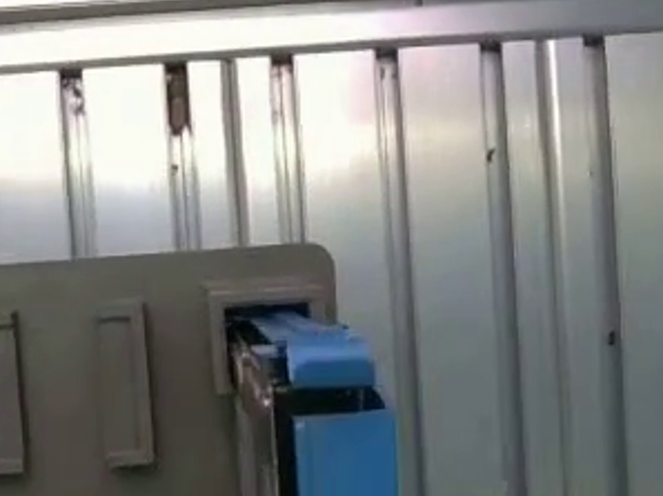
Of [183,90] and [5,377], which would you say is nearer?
[5,377]

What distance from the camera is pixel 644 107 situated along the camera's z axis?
0.351 m

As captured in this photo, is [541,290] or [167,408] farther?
[541,290]

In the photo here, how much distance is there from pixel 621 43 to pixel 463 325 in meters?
0.122

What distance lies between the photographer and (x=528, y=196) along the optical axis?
1.134 feet

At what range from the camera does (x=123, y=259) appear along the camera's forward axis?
31.6 cm

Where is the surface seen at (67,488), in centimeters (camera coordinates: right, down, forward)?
(-9.7, 8.8, 31.2)

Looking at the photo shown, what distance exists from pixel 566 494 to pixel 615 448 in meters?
0.026

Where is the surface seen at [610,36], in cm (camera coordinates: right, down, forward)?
(10.3, -7.9, 34.8)

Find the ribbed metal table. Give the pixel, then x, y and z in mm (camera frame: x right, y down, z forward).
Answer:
(628, 399), at (112, 58, 350)

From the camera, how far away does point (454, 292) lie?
34.2 cm

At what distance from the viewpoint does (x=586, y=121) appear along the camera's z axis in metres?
0.349

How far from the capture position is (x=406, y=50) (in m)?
0.338

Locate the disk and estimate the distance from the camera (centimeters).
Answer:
[323,465], 17.5 centimeters

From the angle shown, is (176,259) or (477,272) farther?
(477,272)

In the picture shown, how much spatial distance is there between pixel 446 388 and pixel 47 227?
16.2 centimetres

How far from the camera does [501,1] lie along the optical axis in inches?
13.50

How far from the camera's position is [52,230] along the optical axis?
32.0cm

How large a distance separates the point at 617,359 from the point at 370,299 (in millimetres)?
100
